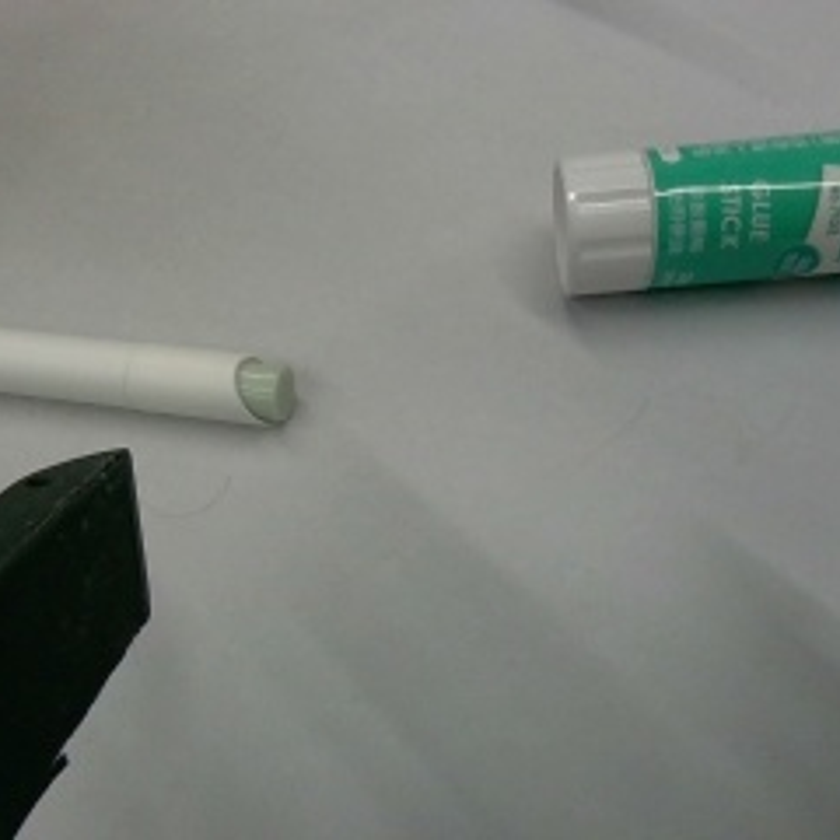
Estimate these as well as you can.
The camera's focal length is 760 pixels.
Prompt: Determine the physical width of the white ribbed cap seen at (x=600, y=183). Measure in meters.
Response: Approximately 0.016 m.

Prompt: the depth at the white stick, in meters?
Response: The camera is 0.135 m from the white stick.

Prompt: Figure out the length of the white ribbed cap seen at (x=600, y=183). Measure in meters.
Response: Estimated 0.023 m.

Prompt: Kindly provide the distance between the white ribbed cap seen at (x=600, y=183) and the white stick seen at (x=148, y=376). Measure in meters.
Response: Estimated: 0.085 m.

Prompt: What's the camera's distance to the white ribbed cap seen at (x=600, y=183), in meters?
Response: Roughly 0.129 m.

